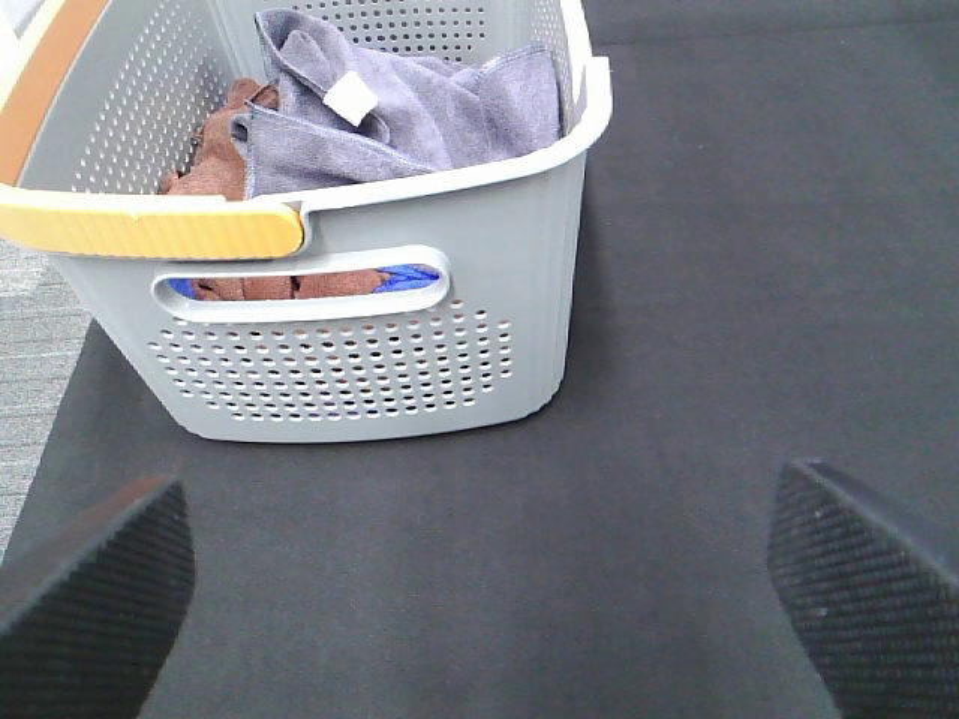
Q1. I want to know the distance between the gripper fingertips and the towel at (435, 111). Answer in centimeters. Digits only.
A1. 39.6

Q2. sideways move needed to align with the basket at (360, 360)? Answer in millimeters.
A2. 51 to the left

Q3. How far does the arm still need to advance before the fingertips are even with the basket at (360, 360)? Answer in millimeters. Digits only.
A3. 216

